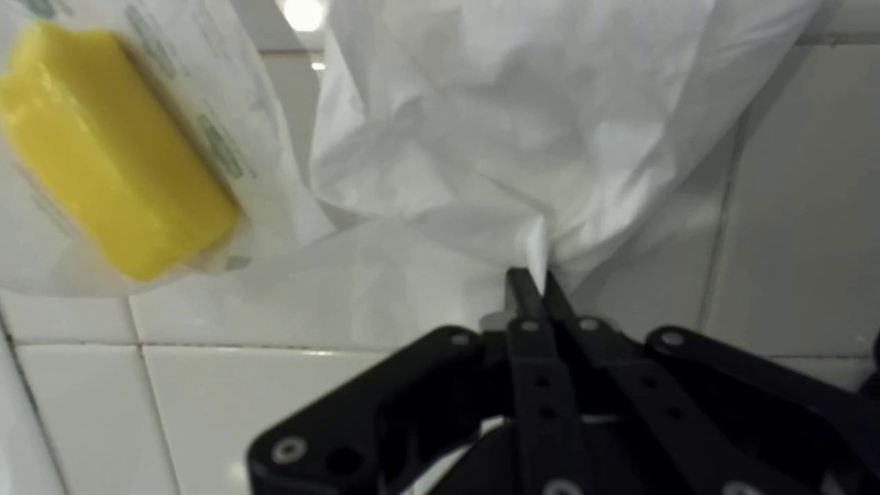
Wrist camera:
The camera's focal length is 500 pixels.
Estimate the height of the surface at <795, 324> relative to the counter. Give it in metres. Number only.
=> 0.000
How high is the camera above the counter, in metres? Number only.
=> 0.171
